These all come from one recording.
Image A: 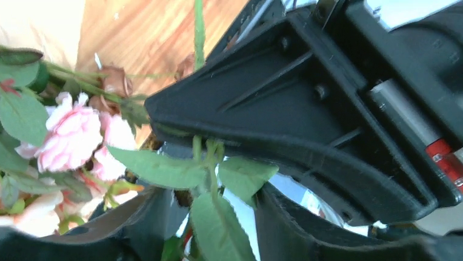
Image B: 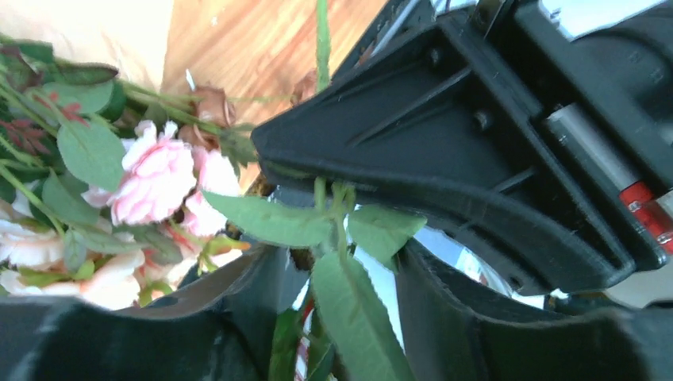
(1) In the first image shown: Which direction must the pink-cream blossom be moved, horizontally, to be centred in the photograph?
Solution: right
